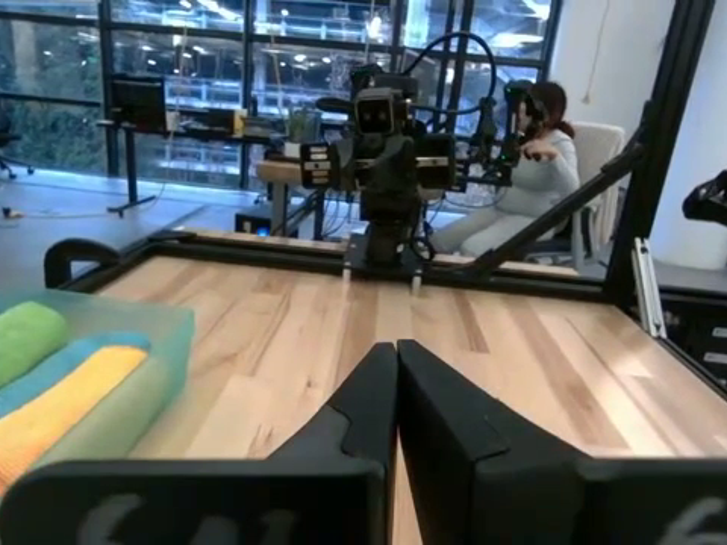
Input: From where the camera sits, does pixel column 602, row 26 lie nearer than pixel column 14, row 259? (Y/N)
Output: N
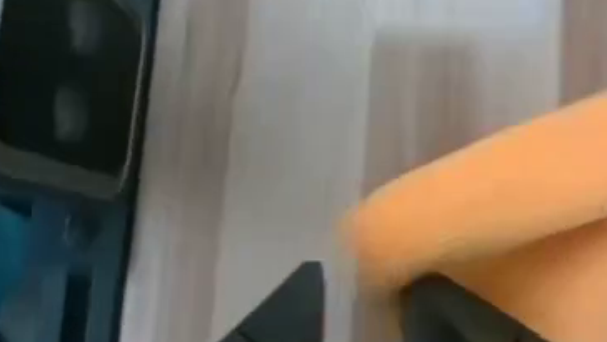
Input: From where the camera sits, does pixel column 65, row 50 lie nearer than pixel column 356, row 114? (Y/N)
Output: Y
